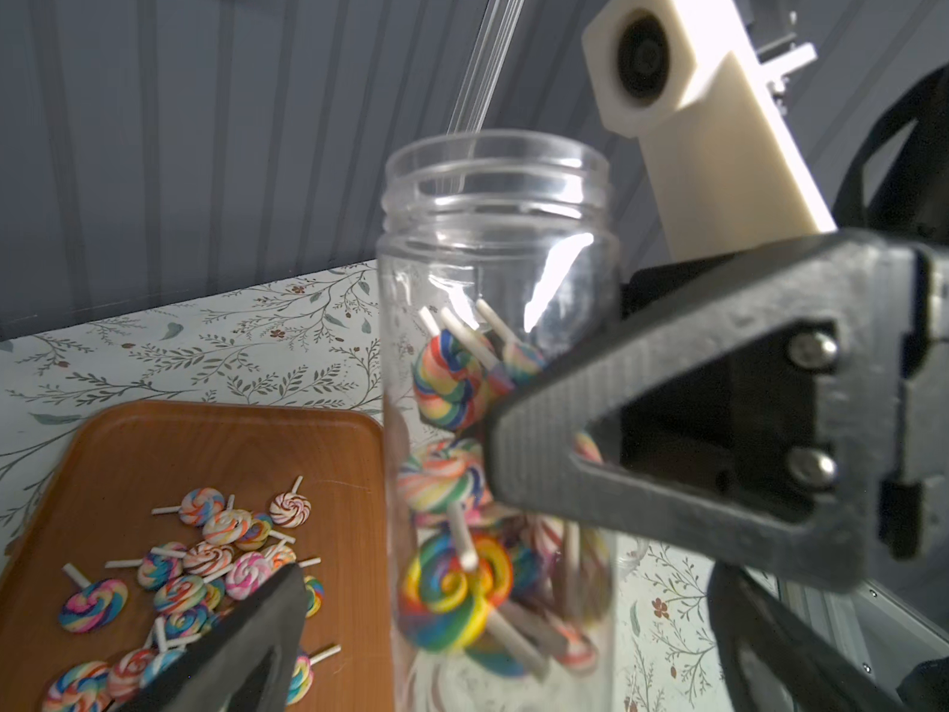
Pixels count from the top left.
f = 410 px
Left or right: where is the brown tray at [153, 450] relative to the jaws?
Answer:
left
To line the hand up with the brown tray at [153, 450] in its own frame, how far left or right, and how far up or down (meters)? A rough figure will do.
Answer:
left 0.27, down 0.11
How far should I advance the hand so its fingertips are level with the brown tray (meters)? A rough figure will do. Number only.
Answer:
0.18
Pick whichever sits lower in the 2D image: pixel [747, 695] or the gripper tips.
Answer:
pixel [747, 695]
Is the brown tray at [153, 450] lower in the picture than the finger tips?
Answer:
no
